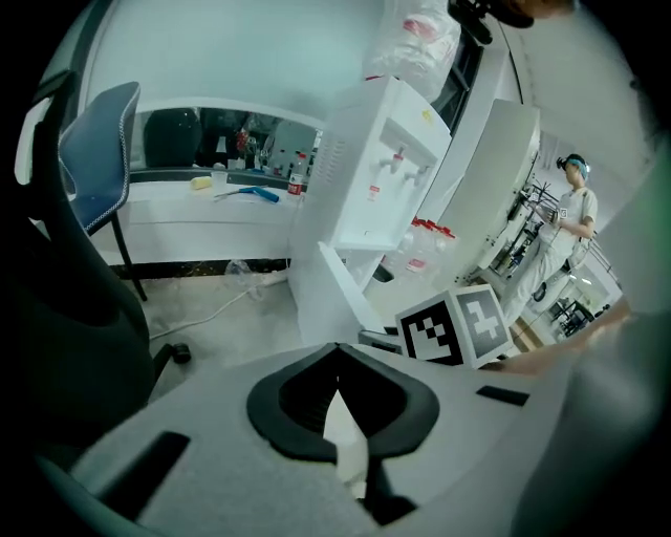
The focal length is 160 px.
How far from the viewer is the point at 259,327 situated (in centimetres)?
57.0

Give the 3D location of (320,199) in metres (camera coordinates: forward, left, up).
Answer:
(0.476, 0.045, 0.205)

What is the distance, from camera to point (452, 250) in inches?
45.18

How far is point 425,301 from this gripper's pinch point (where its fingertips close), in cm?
7.6

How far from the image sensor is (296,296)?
2.267 ft

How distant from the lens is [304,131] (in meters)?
0.945

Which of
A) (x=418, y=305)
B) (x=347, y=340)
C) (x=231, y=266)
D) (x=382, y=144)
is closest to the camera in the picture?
(x=418, y=305)

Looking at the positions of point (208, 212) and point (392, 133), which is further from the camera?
point (208, 212)

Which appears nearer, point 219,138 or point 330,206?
point 330,206

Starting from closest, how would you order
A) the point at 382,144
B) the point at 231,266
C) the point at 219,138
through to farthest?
the point at 382,144, the point at 231,266, the point at 219,138

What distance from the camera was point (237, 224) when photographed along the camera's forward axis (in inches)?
23.51

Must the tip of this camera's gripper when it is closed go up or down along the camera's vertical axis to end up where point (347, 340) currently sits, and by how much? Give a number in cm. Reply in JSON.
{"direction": "down", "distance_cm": 9.6}

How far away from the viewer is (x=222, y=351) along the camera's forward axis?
444mm

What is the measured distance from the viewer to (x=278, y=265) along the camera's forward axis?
82.4 cm

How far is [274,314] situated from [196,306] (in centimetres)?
33.5

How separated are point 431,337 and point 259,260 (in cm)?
79.4

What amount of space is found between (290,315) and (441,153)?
82.7 centimetres

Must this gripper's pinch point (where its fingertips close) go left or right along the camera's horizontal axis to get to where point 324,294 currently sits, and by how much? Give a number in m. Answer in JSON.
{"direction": "left", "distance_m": 0.034}

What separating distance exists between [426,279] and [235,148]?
2196mm

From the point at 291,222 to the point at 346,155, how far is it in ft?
1.418

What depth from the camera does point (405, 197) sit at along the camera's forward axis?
46.9 centimetres

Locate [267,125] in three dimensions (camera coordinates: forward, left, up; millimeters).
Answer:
(1188, 658, 1377)

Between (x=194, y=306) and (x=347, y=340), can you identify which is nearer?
(x=347, y=340)

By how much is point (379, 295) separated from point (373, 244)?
0.422 m

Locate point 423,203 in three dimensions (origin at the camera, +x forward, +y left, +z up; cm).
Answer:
(139.8, -87.8, 60.5)

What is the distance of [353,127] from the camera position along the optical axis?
1.035ft

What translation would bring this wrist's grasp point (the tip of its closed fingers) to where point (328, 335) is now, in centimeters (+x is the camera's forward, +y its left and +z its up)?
(26.4, 2.3, -12.2)
